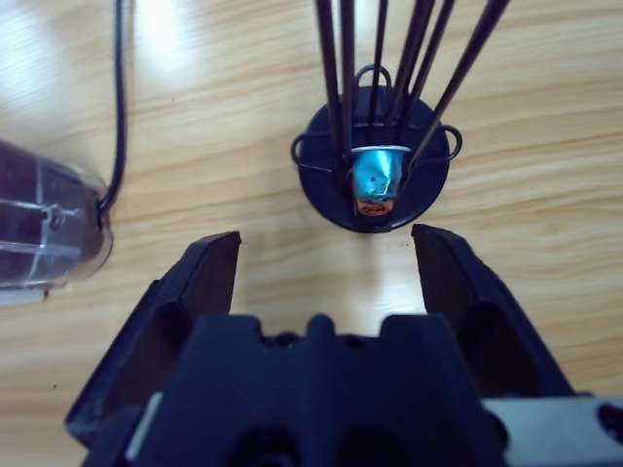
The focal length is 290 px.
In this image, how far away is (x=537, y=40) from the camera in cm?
21.4

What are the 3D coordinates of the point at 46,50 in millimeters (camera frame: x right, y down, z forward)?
(-261, -189, 262)

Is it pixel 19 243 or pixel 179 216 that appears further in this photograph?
pixel 179 216

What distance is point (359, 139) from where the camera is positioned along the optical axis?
21.2cm

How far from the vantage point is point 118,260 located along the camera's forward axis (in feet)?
0.776

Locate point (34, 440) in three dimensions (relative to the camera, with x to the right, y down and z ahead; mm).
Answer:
(-243, 165, 232)

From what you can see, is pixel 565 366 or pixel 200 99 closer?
pixel 565 366

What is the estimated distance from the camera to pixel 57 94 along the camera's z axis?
255 mm

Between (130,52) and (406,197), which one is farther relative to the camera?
(130,52)

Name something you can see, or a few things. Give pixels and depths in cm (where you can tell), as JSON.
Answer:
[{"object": "black wire rack", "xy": [417, 194]}, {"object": "capsule", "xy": [376, 180], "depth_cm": 15.0}]

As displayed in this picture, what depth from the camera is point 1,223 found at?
15.6 cm

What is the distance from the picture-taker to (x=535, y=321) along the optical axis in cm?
20.0

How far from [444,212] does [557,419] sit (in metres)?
0.184

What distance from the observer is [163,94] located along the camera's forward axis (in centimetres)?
24.3

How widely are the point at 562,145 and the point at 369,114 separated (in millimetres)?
142

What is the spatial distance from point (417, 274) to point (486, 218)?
0.064 meters

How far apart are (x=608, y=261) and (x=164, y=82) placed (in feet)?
1.215

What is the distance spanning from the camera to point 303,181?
218 mm
